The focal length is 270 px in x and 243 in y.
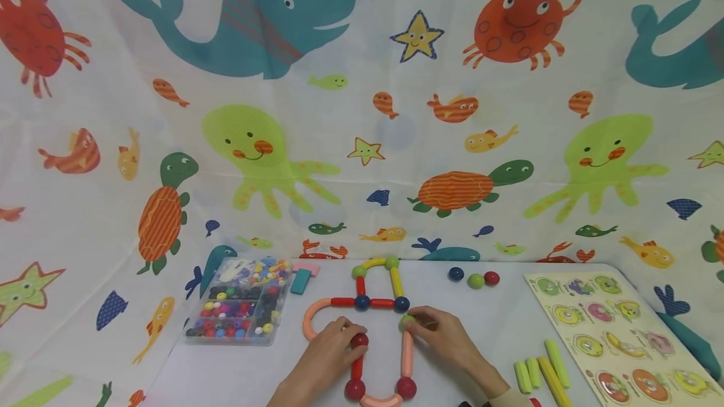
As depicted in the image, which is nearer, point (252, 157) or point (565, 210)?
point (252, 157)

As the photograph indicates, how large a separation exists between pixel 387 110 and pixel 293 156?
0.19 metres

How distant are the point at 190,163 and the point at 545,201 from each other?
69.9 cm

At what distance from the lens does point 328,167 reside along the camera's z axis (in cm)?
50.8

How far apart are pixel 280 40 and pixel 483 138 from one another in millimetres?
346

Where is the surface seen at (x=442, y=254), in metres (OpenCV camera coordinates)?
(0.205, 0.145, 0.691)

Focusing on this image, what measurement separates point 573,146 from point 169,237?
0.72 m

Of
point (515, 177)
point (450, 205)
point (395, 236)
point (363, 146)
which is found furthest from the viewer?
point (395, 236)

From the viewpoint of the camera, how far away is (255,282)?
0.63m

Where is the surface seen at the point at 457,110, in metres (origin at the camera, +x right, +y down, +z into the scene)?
(0.149, -0.160, 0.425)

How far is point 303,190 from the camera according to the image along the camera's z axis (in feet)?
1.81

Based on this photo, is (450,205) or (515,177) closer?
(515,177)

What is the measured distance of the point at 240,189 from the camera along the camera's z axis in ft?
1.83

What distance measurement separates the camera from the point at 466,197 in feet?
1.84

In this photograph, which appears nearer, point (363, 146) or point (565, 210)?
point (363, 146)

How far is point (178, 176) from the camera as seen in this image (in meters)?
0.51

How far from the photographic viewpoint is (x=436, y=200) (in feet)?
1.86

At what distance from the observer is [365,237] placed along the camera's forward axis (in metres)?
0.65

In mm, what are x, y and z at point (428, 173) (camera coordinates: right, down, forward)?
(125, -62, 511)

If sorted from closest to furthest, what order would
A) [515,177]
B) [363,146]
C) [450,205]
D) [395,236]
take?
[363,146], [515,177], [450,205], [395,236]

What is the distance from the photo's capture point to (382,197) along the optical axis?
0.56m

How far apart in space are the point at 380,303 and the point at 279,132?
0.42 meters

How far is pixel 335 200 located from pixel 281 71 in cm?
27.8
